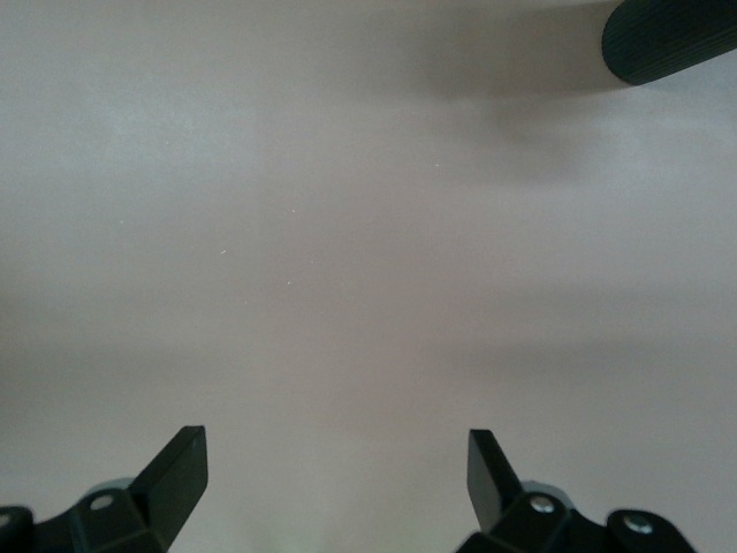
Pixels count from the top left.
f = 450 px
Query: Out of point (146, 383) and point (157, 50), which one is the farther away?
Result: point (146, 383)
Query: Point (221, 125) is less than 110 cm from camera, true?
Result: yes
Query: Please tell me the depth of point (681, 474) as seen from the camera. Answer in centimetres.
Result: 60.2 cm
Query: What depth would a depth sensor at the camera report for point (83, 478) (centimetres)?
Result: 61.5 cm
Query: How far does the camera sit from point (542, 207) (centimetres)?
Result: 54.0 cm
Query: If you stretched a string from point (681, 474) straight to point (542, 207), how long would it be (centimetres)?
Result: 41.7 cm
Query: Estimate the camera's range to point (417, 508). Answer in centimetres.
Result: 61.8 cm
